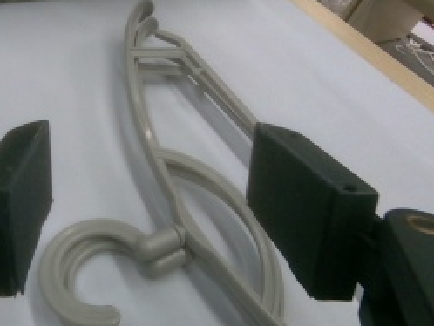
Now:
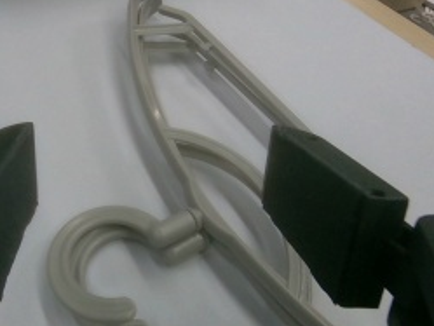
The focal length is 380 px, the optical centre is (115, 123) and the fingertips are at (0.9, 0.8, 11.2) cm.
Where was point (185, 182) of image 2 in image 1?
[172, 199]
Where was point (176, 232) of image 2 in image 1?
[161, 247]
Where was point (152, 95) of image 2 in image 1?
[144, 114]
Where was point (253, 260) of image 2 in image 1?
[231, 276]
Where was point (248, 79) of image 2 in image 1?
[235, 104]
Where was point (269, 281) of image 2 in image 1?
[244, 297]
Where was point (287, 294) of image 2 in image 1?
[260, 309]
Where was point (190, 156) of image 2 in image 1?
[178, 175]
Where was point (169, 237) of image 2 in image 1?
[155, 251]
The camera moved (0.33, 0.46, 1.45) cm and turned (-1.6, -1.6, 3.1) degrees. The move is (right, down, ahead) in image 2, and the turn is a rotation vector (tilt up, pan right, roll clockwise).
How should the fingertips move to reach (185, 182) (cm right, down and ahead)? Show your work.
In image 1: (172, 199)
Lens distortion: small
With the camera's turn undone = (172, 199) rotated by (1.6, 1.6, -3.1) degrees = (186, 185)
Disparity in y = 185 − 182 = 3 px, too small to triangulate
Depth ≈ 22.2 cm
Right of the camera = (x − centre x) × depth / focal length = (185 − 115) × 22.2 / 380 = 4.1 cm
Down from the camera = (y − centre y) × depth / focal length = (182 − 123) × 22.2 / 380 = 3.4 cm
Offset = (right, down, depth) − fingertips = (4.1, 3.4, 22.2) − (0.9, 0.8, 11.2) = (3.2, 2.6, 11.0) cm
Between the fingers? no
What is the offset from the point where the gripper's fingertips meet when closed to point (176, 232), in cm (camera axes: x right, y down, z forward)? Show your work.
In image 1: (161, 247)
Lens distortion: small
With the camera's turn undone = (161, 247) rotated by (1.6, 1.6, -3.1) degrees = (178, 233)
Disparity in x = 178 − 176 = 2 px, too small to triangulate
Depth ≈ 19.5 cm
Right of the camera = (x − centre x) × depth / focal length = (176 − 115) × 19.5 / 380 = 3.1 cm
Down from the camera = (y − centre y) × depth / focal length = (232 − 123) × 19.5 / 380 = 5.6 cm
Offset = (right, down, depth) − fingertips = (3.1, 5.6, 19.5) − (0.9, 0.8, 11.2) = (2.2, 4.8, 8.3) cm
Between the fingers? no
